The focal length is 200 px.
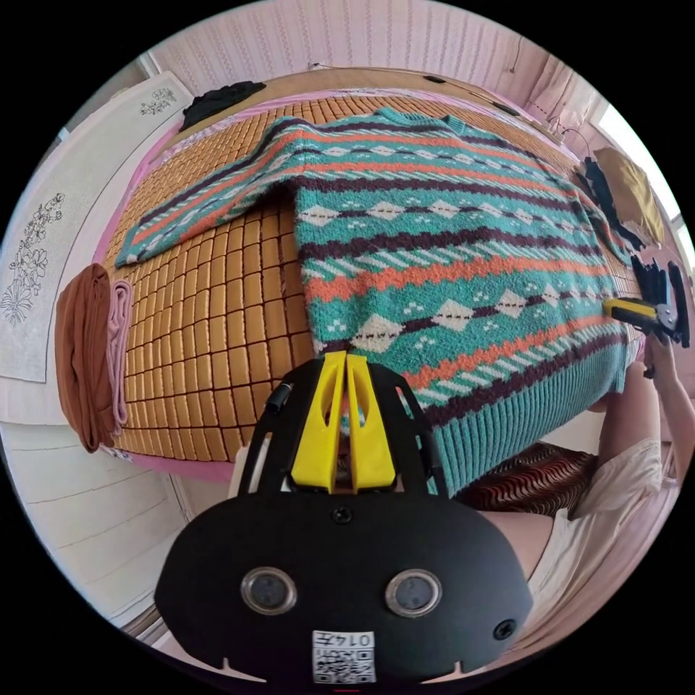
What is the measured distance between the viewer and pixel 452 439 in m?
0.181

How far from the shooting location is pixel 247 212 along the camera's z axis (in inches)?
9.47

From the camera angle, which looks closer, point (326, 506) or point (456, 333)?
point (326, 506)

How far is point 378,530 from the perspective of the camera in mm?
42

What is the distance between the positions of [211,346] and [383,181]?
31.1cm

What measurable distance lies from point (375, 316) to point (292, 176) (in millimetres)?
221

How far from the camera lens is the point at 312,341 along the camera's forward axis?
19.7 cm

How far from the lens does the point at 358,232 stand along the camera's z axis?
204 millimetres

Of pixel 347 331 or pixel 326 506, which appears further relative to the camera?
pixel 347 331

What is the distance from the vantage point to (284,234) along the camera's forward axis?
0.750 feet

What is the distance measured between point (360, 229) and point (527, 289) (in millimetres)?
216

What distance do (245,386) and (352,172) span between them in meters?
0.312

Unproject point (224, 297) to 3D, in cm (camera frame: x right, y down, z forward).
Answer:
(-16.1, -7.3, 22.5)

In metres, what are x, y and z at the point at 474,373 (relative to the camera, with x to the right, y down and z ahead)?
(0.127, 0.019, 0.187)

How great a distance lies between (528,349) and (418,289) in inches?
6.01

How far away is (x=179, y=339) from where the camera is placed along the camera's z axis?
0.730 ft

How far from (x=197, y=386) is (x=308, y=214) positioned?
25.1 cm

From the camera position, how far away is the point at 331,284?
0.653 feet

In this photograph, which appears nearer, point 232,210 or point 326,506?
point 326,506

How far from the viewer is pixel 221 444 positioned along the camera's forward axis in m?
0.205

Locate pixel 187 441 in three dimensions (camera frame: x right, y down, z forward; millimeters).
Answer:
(-219, 116, 207)
